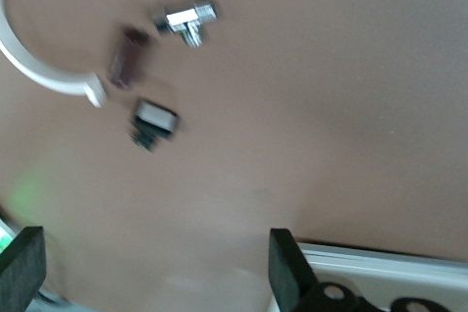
Where does the brown block near 126,57 sit laterally compared with the fingertips (centimeters)? Roughly is fine. Don't use digits.
Answer: Left by five centimetres
Is the brown block near 126,57 still farther away than 14 centimetres along the line the tool tip is pointing? (yes/no)
Answer: Yes
How big a vertical shift, in the gripper's own frame, aims the gripper at the brown block near 126,57 (centimeters)? Roughly is fine. Don't use digits.
Answer: Up by nine centimetres
